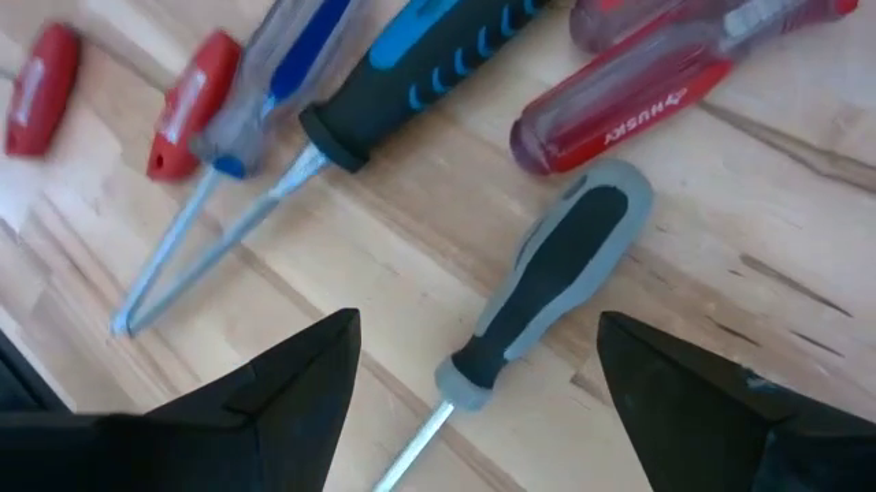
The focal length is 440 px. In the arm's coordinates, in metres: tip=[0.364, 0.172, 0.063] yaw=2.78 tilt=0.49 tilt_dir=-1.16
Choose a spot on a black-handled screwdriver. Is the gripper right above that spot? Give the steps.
Black-handled screwdriver: at (576, 243)
Where the gripper would land: (515, 300)
Gap right in the image: about 0.019 m
Gap up in the image: about 0.019 m
Image right, in the arm's axes = (cos(yaw), sin(yaw)) = (cos(2.78), sin(2.78)) = (-0.935, 0.354)
Image up, in the arm's axes = (-sin(yaw), cos(yaw)) = (-0.354, -0.935)
Move = gap right * image right + gap up * image up = 0.019 * (-0.935, 0.354) + 0.019 * (-0.354, -0.935) = (-0.024, -0.011) m
Goal = tip + move = (0.364, 0.172) + (-0.024, -0.011) = (0.340, 0.161) m
Length of the move = sqrt((-0.024)^2 + (-0.011)^2) = 0.026 m
Lined up (within 0.02 m)? 0.026 >= 0.02, so no
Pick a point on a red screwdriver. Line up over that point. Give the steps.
Red screwdriver: at (661, 69)
Where the gripper would land: (515, 300)
Gap right in the image: about 0.045 m
Gap up in the image: about 0.074 m
Image right, in the arm's axes = (cos(yaw), sin(yaw)) = (cos(2.78), sin(2.78)) = (-0.935, 0.354)
Image up, in the arm's axes = (-sin(yaw), cos(yaw)) = (-0.354, -0.935)
Move = gap right * image right + gap up * image up = 0.045 * (-0.935, 0.354) + 0.074 * (-0.354, -0.935) = (-0.068, -0.053) m
Goal = tip + move = (0.364, 0.172) + (-0.068, -0.053) = (0.296, 0.119) m
Length of the move = sqrt((-0.068)^2 + (-0.053)^2) = 0.086 m
Lined up already (within 0.02 m)? 0.086 >= 0.02, so no
